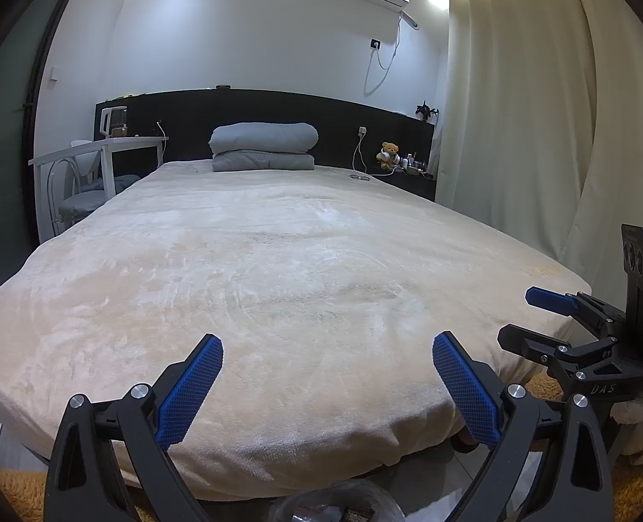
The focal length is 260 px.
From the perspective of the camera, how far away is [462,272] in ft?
1.557

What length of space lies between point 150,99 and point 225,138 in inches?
34.93

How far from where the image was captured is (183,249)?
0.398m

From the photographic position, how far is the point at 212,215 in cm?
56.4

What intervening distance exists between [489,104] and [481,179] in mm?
594

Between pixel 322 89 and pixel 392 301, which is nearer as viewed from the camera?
pixel 392 301

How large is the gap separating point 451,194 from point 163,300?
84.87 inches

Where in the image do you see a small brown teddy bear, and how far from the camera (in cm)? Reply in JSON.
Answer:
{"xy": [389, 154], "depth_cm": 210.9}

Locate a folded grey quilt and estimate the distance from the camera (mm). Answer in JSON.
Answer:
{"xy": [264, 146], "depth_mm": 1481}

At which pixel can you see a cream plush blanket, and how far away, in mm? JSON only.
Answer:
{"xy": [285, 257], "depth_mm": 426}

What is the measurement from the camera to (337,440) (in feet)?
0.646

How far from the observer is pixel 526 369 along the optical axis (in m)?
0.318

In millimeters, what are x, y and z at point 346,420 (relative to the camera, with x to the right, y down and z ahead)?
(22, 143, 205)

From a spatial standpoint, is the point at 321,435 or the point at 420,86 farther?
the point at 420,86

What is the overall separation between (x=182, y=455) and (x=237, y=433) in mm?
56

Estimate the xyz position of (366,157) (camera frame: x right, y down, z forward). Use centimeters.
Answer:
(38.9, -90.4, 214.1)

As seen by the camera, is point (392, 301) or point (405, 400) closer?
point (405, 400)

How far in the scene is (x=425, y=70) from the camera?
1.966 m

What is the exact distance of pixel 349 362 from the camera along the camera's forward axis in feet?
0.845

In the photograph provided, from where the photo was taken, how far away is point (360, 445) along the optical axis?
0.679 ft
